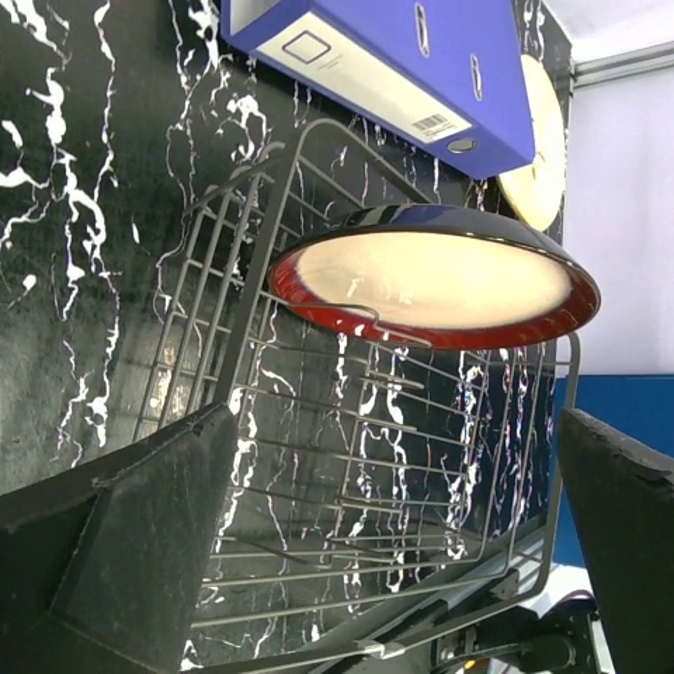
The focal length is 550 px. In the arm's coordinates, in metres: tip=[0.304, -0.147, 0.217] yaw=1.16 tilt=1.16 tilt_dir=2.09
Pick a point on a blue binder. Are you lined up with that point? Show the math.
Blue binder: pixel (428, 69)
Where the gripper would land if lowered vertically: (62, 366)
Gap right in the picture ≈ 0.208 m
Gap up in the picture ≈ 0.204 m
Picture right, in the arm's axes = (cos(yaw), sin(yaw)) = (cos(1.16), sin(1.16)) = (0.399, 0.917)
Picture up, in the arm's axes = (-sin(yaw), cos(yaw)) = (-0.917, 0.399)
Move = gap right × picture right + gap up × picture up = 0.208 × (0.399, 0.917) + 0.204 × (-0.917, 0.399) = (-0.104, 0.272) m
Goal = tip + move = (0.304, -0.147) + (-0.104, 0.272) = (0.200, 0.125) m
Length of the move = √((-0.104)² + 0.272²) = 0.291 m
Lined up (within 0.02 m)? 0.291 ≥ 0.02, so no
